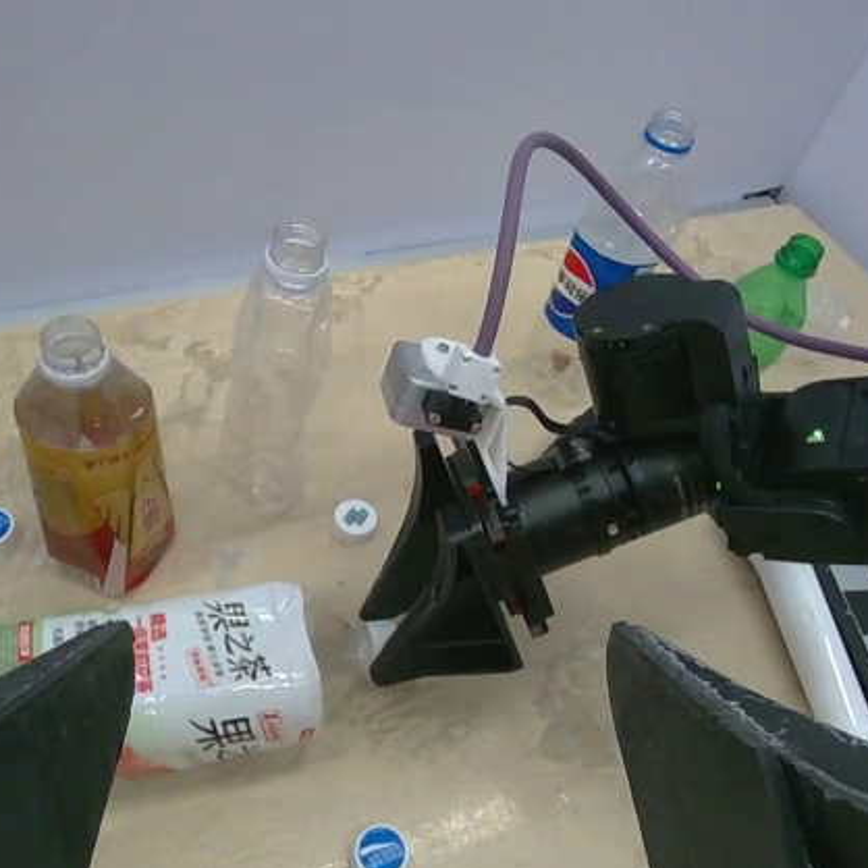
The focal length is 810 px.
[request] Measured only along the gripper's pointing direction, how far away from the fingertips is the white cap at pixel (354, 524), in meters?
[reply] around 0.271 meters
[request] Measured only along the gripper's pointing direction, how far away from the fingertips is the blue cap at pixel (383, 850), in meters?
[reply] around 0.065 meters
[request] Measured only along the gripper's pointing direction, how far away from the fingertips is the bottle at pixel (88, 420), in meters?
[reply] around 0.204 meters
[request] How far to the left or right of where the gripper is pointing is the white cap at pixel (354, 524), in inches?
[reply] left: 1.1 inches
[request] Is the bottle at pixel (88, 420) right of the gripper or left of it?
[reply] left
